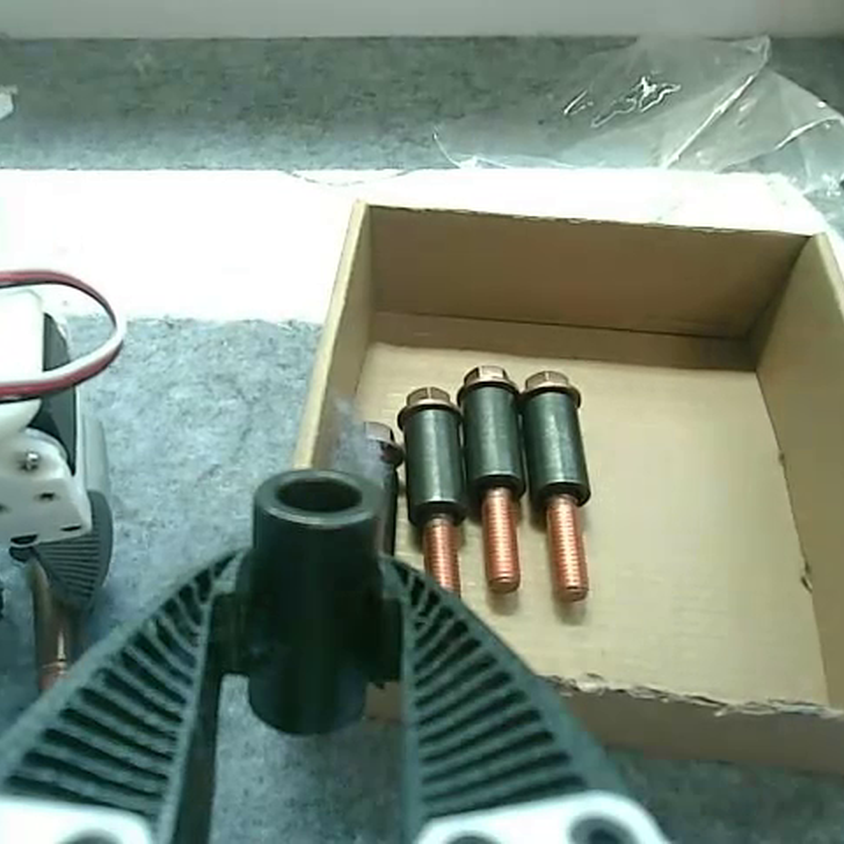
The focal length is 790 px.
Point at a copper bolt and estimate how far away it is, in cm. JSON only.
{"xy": [567, 545], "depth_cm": 22.9}
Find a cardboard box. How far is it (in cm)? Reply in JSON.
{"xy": [734, 632], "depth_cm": 22.4}
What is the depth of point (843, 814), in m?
0.196
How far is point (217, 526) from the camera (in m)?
0.246
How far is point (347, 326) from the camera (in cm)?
24.0
